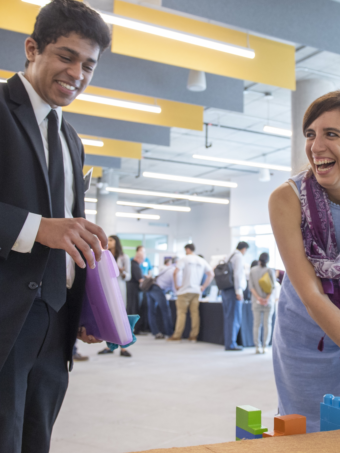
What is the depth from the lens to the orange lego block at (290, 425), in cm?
95.2
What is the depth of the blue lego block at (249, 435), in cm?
101.5
